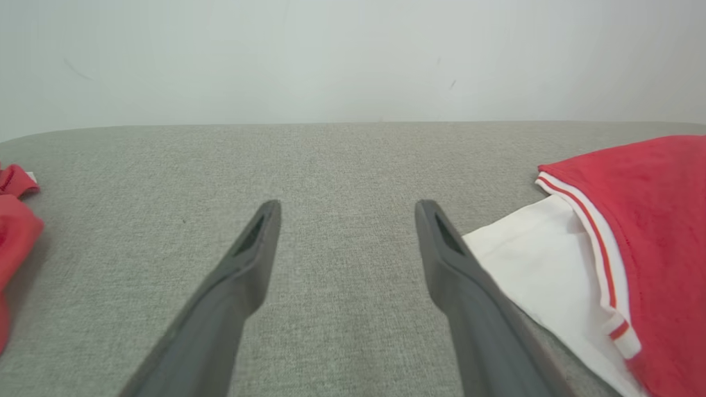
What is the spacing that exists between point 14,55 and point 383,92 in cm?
52.6

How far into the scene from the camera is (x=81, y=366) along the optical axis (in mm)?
147

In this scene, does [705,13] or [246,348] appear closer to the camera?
[246,348]

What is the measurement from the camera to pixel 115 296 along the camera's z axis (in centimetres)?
17.5

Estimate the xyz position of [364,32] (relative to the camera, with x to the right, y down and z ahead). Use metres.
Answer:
(0.017, -0.242, 0.482)

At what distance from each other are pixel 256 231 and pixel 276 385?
91mm

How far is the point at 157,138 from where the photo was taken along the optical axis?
32.4 centimetres

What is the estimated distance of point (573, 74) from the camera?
1.898 feet

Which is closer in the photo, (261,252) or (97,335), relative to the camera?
(261,252)

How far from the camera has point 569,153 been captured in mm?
345

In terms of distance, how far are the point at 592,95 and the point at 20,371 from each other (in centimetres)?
79.2

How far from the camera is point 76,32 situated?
0.417m

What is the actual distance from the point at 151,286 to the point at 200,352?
145mm

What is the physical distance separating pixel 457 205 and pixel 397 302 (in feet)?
0.327

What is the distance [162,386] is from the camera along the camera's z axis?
55 millimetres

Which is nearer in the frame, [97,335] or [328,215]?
[97,335]

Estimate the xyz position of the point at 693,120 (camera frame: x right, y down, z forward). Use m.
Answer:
(0.701, -0.159, 0.679)

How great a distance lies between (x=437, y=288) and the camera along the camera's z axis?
0.086 m

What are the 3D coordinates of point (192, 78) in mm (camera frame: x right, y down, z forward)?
(-235, -175, 477)

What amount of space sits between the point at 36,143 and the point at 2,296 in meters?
0.251

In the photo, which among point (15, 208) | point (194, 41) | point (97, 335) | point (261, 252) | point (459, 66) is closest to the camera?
point (261, 252)

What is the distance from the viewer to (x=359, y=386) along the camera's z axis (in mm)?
151

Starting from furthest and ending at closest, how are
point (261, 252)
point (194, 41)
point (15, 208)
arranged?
1. point (194, 41)
2. point (15, 208)
3. point (261, 252)
